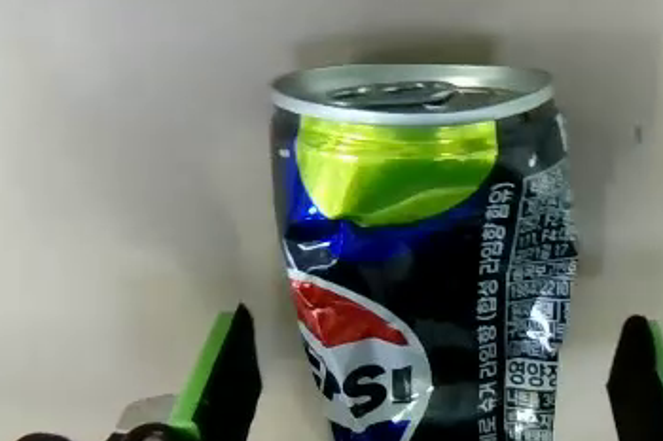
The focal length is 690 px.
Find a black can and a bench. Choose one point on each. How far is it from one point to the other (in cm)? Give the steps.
Black can: pixel (425, 332), depth ≈ 10.9 cm
Bench: pixel (31, 180), depth ≈ 14.3 cm
Offset across the image ≈ 9.1 cm
Depth offset = 14.3 - 10.9 = 3.4 cm
Distance = sqrt(offset across the image^2 + depth offset^2) = sqrt(9.1^2 + 3.4^2) = 9.7 cm
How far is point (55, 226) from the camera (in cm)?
14.6
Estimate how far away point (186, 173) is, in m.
0.145
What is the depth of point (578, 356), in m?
0.165
